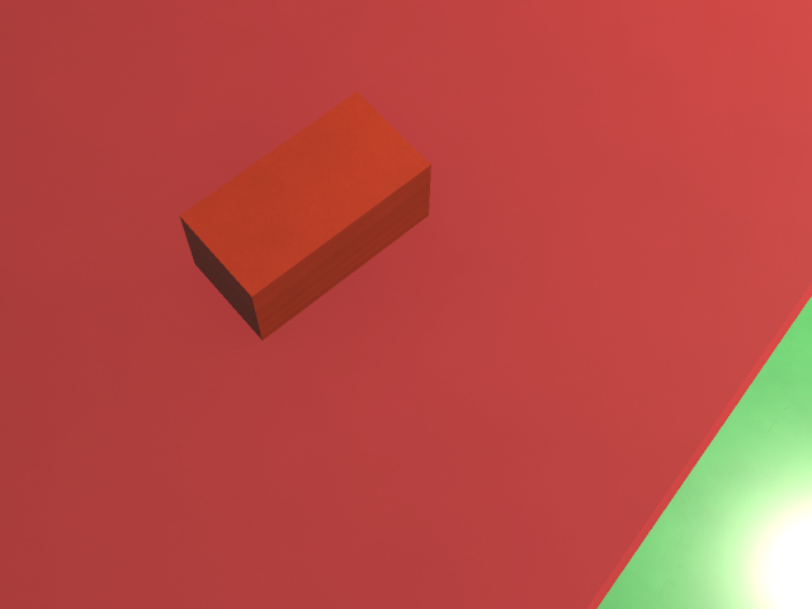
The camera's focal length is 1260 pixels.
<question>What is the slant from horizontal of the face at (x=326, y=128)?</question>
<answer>Roughly 0°</answer>
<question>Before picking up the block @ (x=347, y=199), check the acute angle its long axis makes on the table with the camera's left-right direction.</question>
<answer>Roughly 41°</answer>
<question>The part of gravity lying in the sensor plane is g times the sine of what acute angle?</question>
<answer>Roughly 25°</answer>
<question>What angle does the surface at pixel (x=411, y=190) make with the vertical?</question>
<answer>Roughly 0°</answer>
